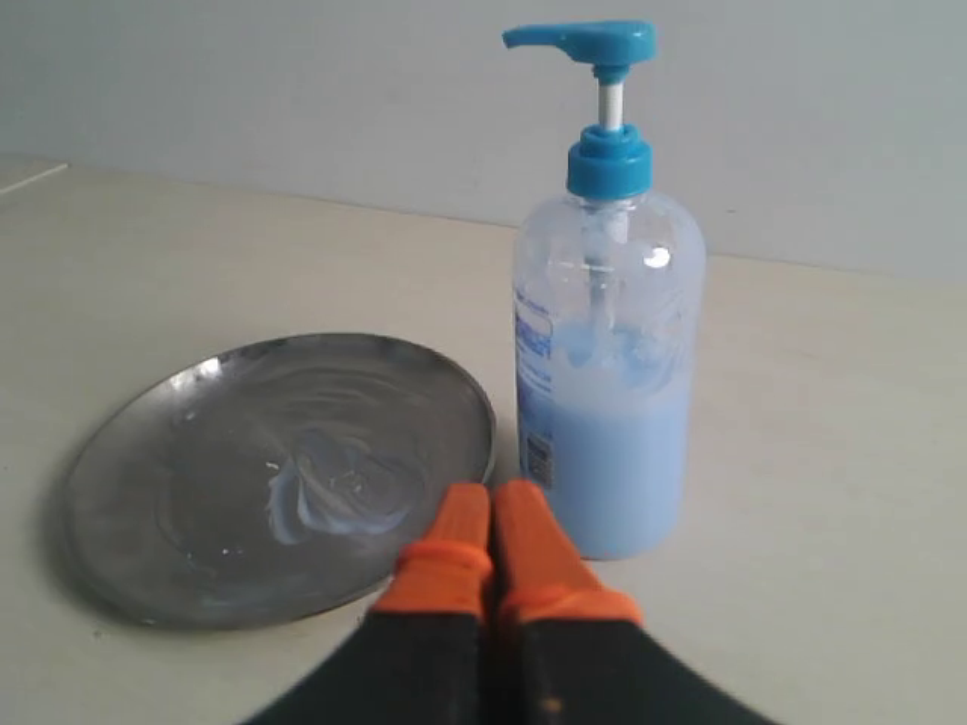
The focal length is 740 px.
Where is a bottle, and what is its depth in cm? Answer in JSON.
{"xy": [608, 376], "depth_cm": 33.0}
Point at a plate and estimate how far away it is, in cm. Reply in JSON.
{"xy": [274, 468], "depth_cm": 47.0}
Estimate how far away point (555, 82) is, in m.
0.66
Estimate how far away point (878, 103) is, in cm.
55.9
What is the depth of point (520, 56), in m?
0.66
